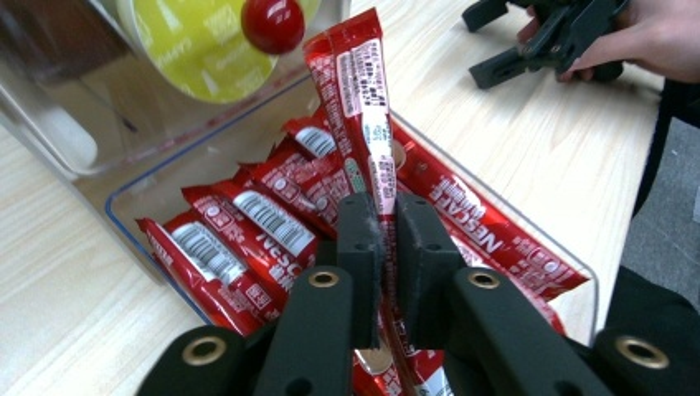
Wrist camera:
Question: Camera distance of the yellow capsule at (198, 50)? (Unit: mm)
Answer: 108 mm.

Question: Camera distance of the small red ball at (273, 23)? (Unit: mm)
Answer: 95 mm.

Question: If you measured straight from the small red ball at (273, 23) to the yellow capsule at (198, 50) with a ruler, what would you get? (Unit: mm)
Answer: 28 mm.

